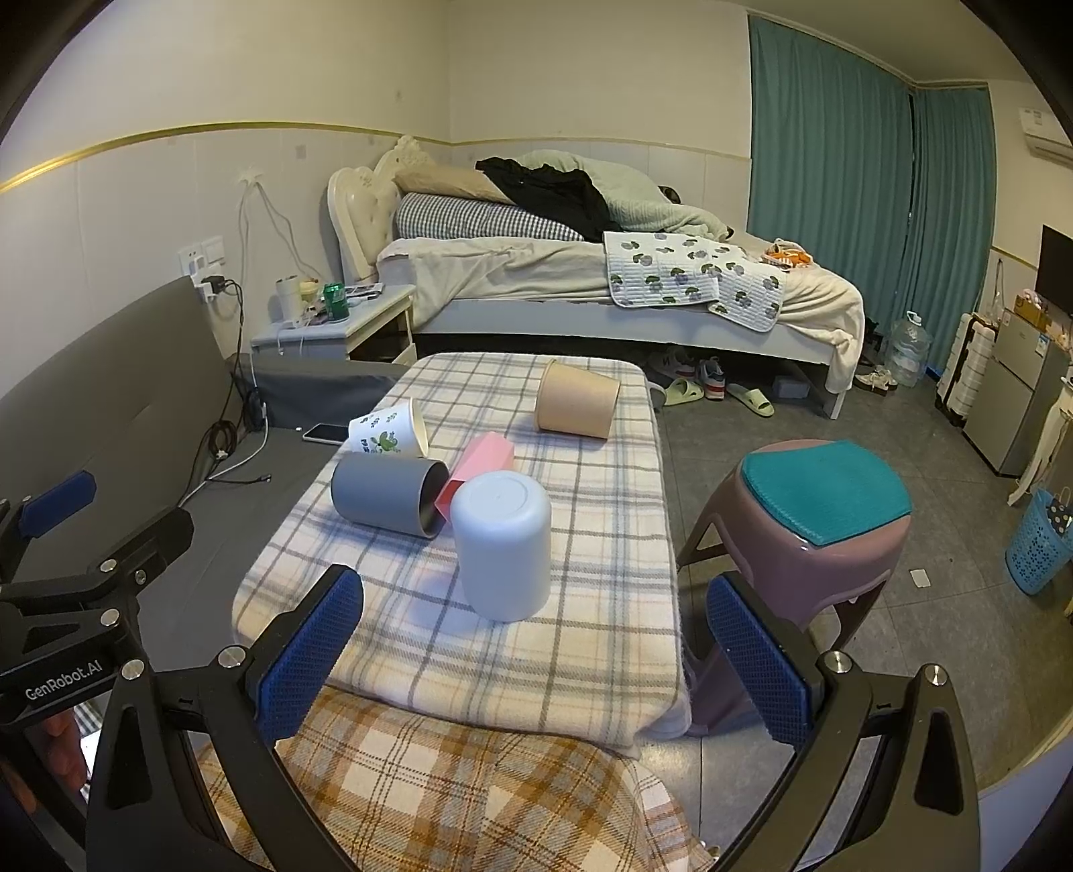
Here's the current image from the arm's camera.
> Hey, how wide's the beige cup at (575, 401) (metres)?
0.088
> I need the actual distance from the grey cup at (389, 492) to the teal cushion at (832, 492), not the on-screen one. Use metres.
0.561
